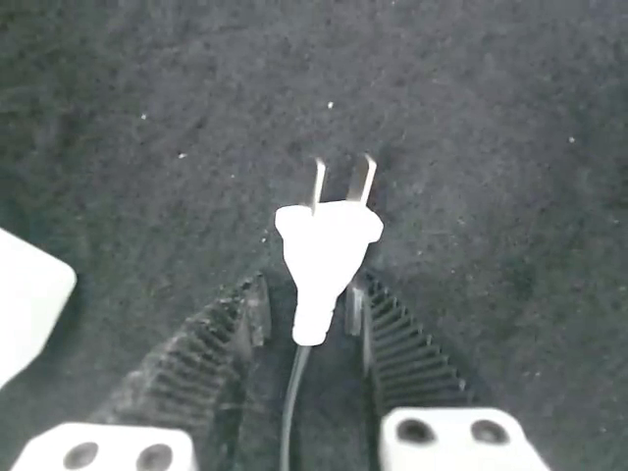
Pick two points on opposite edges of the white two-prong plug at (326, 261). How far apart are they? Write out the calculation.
True size: about 2.2 cm
Opposite edges: (281, 237), (353, 276)
Apparent size = sqrt((353 - 281)^2 + (276 - 237)^2) = 82 px
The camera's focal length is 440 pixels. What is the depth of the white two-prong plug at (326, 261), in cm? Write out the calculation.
Depth = focal length * true size / apparent size = 440 * 2.2 / 82 = 11.8 cm
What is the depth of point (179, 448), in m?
0.071
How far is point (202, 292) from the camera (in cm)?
12.0
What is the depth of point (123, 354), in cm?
12.4
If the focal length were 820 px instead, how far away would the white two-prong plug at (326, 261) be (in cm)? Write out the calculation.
Depth = focal length * true size / apparent size = 820 * 2.2 / 82 = 22.0 cm
